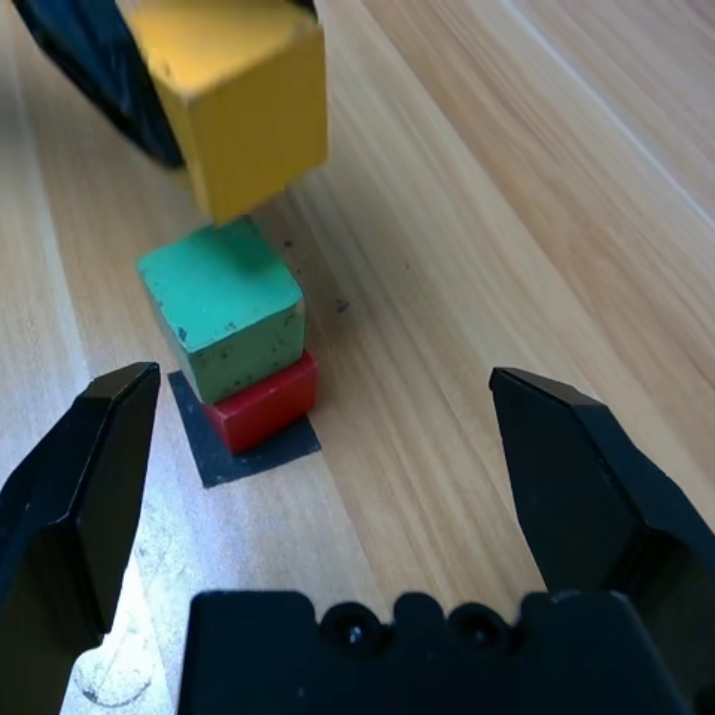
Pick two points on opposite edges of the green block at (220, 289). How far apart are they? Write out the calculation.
Real size ≈ 5.6 cm
Edges: (192, 232), (265, 377)
Apparent size = √((265 - 192)² + (377 - 232)²) = 162 px
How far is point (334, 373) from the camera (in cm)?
25.7
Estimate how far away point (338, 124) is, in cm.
33.5
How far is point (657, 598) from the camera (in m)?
0.080
